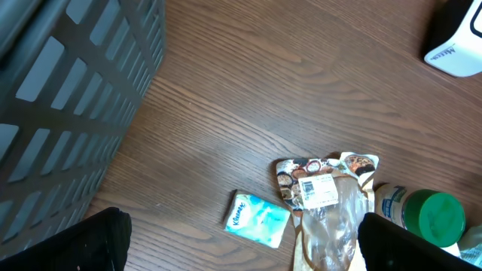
Question: Which direction, left or right from the camera's perspective, does the green-lidded jar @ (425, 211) travel if someone pushes it directly away from the glossy teal tissue pack?
Answer: Right

Question: Looking through the back of a transparency of this image, is the glossy teal tissue pack on the left or right of the green-lidded jar?
Answer: Right

Question: Is it false that the grey slatted basket @ (83, 55) sits left of the photo's centre?
Answer: No

